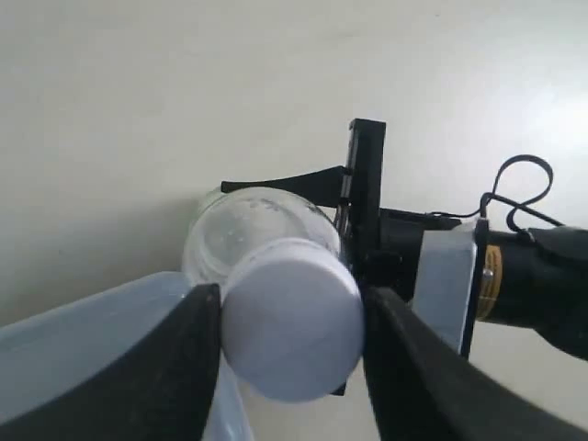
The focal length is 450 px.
- The surface at (270, 304) is how far from the camera?
- Approximately 10.6 centimetres
- Give the depth of the surface at (54, 256) relative to the camera.
- Approximately 29.0 centimetres
- depth of the surface at (374, 236)
- Approximately 23.1 centimetres
- Range to the surface at (133, 87)?
- Approximately 32.1 centimetres
- how far away is the surface at (509, 353) from the camera in this shot
- Approximately 39.7 centimetres
- Quick one: depth of the surface at (256, 397)?
- Approximately 7.0 centimetres
- How far is the surface at (266, 128) from where the picture was taken?
- Approximately 35.0 centimetres
